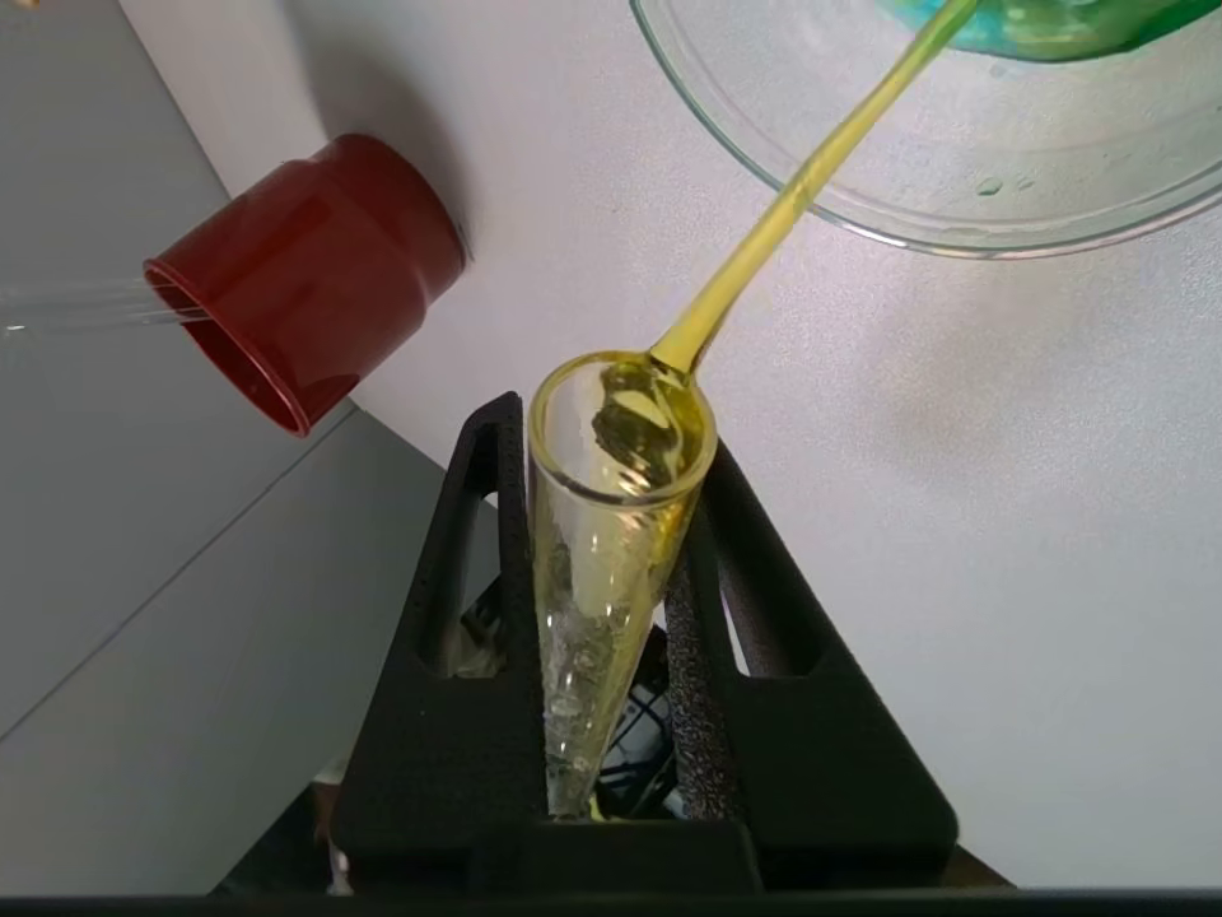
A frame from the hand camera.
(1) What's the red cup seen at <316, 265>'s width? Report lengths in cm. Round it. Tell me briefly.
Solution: Around 7 cm across.
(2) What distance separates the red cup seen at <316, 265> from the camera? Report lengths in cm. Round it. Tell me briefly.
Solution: Looks like 28 cm.
